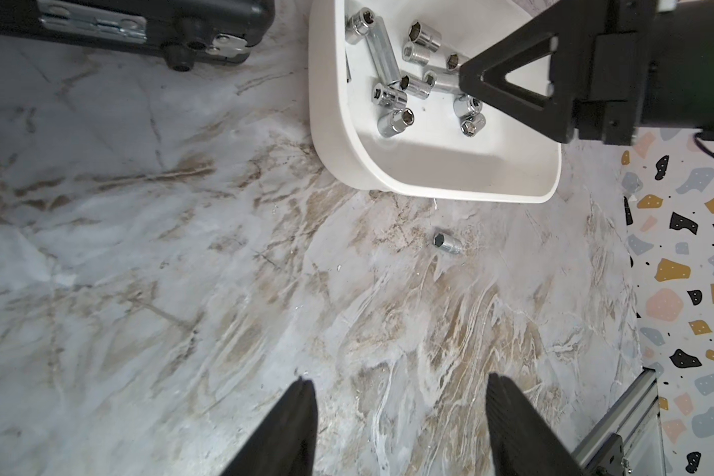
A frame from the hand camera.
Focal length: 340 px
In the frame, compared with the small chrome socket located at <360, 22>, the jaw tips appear lower.
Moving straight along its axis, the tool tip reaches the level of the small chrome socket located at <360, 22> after 0.206 m.
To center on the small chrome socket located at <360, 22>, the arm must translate left.
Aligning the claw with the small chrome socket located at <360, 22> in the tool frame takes 0.031 m left and 0.085 m up.
